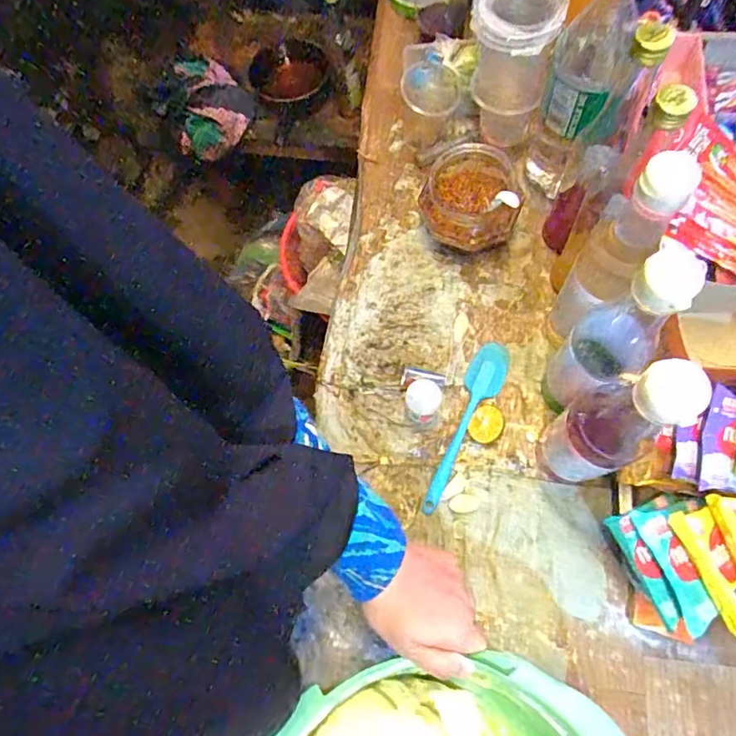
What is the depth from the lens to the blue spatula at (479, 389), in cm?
56.6
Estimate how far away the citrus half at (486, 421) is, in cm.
56.0
